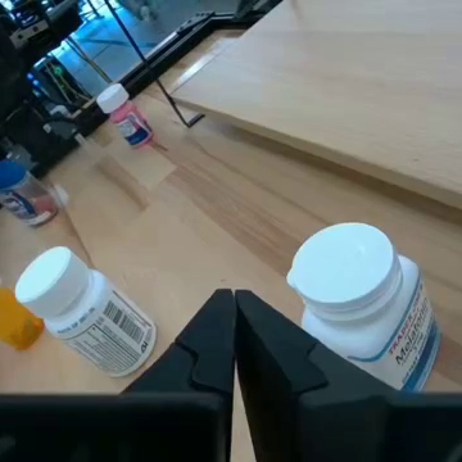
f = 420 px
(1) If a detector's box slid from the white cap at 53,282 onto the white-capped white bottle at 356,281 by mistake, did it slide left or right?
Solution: right
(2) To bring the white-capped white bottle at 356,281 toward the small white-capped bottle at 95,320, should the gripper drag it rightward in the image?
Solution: no
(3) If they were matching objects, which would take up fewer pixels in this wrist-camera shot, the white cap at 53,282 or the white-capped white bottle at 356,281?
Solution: the white cap
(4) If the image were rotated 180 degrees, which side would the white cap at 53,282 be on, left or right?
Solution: right
